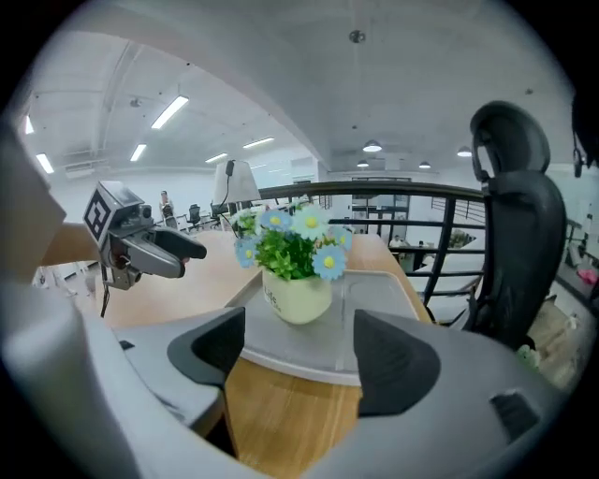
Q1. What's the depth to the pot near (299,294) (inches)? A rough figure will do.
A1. 7 in.

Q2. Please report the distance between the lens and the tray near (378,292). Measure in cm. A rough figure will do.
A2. 27 cm.

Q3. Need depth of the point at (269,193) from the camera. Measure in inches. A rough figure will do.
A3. 35 in.

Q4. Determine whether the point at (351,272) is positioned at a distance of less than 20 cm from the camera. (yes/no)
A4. No.

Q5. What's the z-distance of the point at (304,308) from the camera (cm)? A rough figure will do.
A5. 19 cm.

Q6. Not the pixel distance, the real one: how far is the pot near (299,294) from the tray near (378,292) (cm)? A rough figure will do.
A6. 19 cm.

